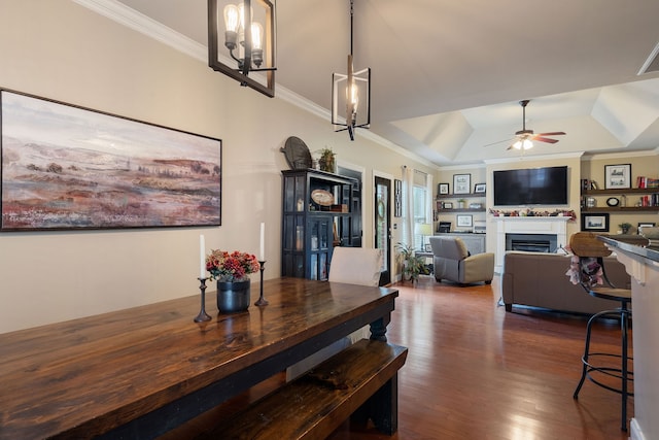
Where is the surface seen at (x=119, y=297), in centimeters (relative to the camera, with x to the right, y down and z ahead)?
(-144, 53, 235)

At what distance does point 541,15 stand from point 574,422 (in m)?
2.72

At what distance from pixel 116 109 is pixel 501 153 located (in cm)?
797

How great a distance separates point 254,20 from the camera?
8.23 ft

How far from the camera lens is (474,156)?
8352 millimetres

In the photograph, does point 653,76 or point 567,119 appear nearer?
point 653,76

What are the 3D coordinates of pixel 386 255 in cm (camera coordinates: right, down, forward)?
(110, 67, 657)

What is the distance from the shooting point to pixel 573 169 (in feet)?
24.5

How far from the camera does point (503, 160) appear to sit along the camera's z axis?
8156mm

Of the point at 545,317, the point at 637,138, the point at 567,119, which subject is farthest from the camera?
the point at 567,119

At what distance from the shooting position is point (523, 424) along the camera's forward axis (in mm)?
2088

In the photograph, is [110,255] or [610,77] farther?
[610,77]

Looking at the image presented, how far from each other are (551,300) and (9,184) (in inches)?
209

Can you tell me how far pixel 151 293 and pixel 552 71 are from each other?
406 cm

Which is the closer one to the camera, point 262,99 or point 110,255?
point 110,255

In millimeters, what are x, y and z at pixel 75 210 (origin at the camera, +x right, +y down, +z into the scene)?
(-1572, -57, 2111)

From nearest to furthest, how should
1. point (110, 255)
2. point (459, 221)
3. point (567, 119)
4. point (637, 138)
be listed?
point (110, 255) → point (637, 138) → point (567, 119) → point (459, 221)

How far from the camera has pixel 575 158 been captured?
24.3 feet

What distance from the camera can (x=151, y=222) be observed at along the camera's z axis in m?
2.50

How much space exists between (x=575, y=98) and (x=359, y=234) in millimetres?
4633

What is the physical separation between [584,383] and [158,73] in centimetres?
402

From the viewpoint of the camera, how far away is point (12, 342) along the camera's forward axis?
1.25 meters

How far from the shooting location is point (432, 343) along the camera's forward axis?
3.43 meters
